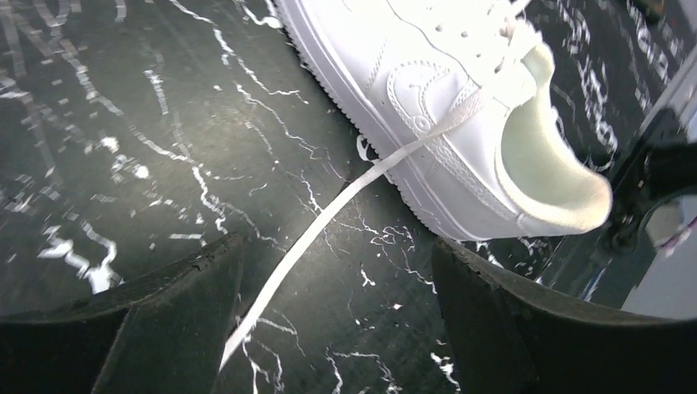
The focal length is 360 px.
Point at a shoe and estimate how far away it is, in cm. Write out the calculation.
Position in the image: (408, 57)
Opposite edges: (370, 143), (553, 63)
Span in pixels = √((553 - 370)² + (143 - 63)²) = 200 px
Actual span ≈ 12.1 cm
Distance = focal length · actual span / span in pixels = 360 · 12.1 / 200 = 21.8 cm
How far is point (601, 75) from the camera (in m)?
0.40
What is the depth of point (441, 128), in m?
0.20
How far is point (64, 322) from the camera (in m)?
0.06
